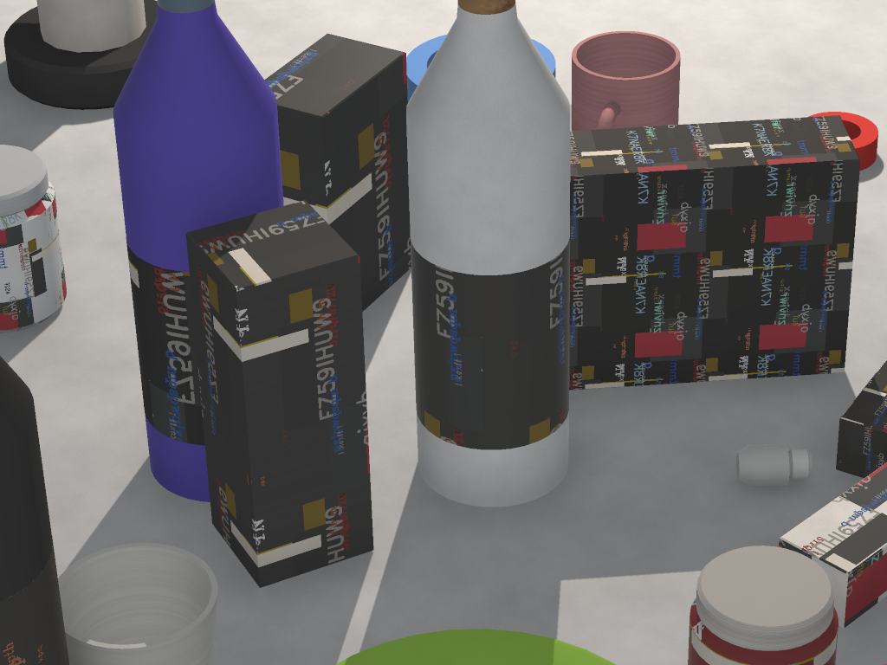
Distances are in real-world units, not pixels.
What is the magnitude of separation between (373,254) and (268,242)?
0.973 ft

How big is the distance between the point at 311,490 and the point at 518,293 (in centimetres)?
15.4

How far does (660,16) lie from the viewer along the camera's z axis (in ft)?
6.457

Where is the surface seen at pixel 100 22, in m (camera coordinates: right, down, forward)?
(-0.251, -0.227, 1.849)

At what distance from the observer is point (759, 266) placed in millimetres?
1498

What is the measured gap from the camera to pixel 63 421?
1521mm

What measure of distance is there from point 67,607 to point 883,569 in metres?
0.431

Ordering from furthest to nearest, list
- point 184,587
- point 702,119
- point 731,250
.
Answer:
point 702,119, point 731,250, point 184,587

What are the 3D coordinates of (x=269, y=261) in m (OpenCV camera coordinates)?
(-0.089, -0.036, 1.299)

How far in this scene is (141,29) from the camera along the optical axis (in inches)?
74.10

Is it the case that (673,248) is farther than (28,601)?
Yes

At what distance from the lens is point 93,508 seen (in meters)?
1.447

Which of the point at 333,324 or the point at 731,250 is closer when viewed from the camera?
the point at 333,324

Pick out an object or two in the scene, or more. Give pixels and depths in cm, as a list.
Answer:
- box (282, 390): 132.2 cm
- bottle (490, 262): 135.1 cm

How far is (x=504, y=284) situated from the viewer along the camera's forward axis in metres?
1.359

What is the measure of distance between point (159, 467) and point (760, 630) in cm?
42.5

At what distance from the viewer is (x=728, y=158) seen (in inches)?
57.86

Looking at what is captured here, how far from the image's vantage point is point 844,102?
184.1 cm
